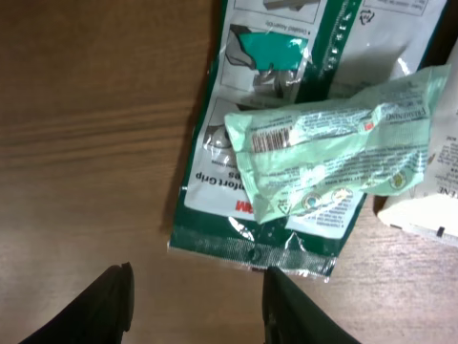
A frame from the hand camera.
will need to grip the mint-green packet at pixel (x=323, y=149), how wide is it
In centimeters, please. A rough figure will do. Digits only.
6
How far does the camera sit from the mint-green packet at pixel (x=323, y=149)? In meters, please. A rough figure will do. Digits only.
0.19
